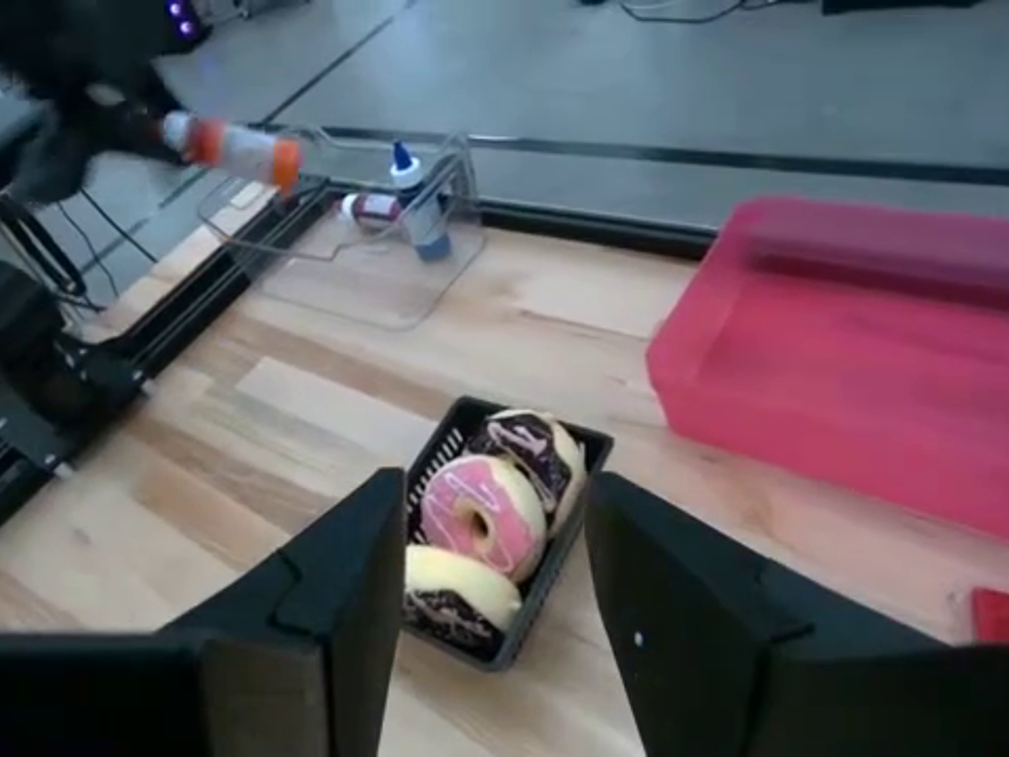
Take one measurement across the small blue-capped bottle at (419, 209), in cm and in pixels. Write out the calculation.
Actual span ~ 11.4 cm
Edge pixels: (397, 141), (436, 259)
Span in the image = sqrt((436 - 397)**2 + (259 - 141)**2) = 124 px
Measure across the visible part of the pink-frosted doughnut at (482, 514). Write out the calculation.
Actual span ~ 7.8 cm
Edge pixels: (427, 485), (545, 536)
Span in the image = sqrt((545 - 427)**2 + (536 - 485)**2) = 129 px
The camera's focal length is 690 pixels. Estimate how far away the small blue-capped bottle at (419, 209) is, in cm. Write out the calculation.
Depth = focal length * actual span / span in the image = 690 * 11.4 / 124 = 63.4 cm
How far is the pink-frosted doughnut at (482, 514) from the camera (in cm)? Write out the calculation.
Depth = focal length * actual span / span in the image = 690 * 7.8 / 129 = 41.7 cm
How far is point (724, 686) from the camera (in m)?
0.07
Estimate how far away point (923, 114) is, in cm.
200.2
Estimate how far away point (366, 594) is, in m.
0.07
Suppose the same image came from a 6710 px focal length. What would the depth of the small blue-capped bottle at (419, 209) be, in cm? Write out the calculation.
Depth = focal length * actual span / span in the image = 6710 * 11.4 / 124 = 616.9 cm
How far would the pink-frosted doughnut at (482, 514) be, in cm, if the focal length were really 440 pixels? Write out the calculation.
Depth = focal length * actual span / span in the image = 440 * 7.8 / 129 = 26.6 cm
